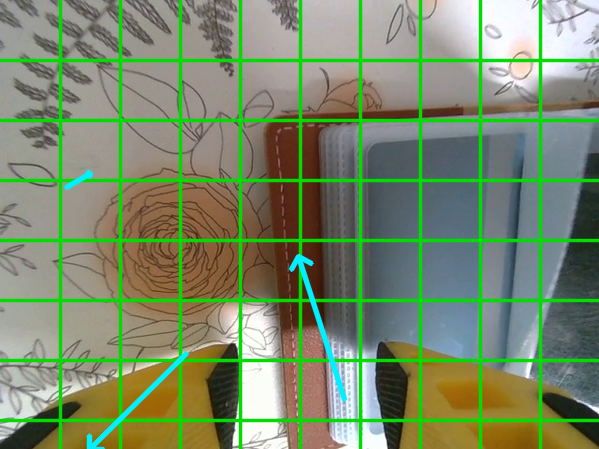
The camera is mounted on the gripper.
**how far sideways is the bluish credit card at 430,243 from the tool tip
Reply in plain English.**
Around 3.6 cm right.

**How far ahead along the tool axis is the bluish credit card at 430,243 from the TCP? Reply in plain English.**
About 2.5 cm along the axis.

